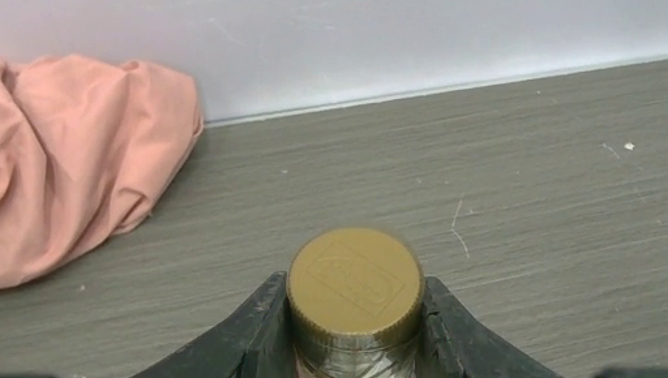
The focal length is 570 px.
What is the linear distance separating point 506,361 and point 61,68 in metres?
0.424

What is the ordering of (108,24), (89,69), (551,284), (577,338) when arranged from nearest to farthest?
1. (577,338)
2. (551,284)
3. (89,69)
4. (108,24)

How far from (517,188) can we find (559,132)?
0.080 m

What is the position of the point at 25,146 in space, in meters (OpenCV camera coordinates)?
(-0.204, -0.028, 0.385)

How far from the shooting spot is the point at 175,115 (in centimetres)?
43.7

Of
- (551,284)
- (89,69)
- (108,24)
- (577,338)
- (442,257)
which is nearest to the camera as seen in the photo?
(577,338)

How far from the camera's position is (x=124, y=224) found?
42.6 cm

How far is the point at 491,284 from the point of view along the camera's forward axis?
37.5 centimetres

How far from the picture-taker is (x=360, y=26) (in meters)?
0.500

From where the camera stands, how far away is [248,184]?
46.0 centimetres

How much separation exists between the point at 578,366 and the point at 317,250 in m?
0.273

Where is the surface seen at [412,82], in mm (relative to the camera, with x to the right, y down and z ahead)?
(76, -101, 544)

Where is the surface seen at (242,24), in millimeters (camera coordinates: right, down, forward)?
(-76, -137, 482)

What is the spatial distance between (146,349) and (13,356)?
8.7cm

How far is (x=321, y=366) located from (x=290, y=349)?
0.044ft

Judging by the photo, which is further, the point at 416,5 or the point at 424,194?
the point at 416,5

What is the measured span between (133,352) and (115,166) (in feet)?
0.452

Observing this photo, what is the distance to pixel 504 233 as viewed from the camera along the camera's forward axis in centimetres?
40.4

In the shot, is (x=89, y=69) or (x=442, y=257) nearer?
(x=442, y=257)

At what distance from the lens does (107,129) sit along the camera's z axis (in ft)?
1.350

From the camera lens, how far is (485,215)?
41.8 cm

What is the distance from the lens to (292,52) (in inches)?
20.01

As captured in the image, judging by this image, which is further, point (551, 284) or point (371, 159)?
point (371, 159)
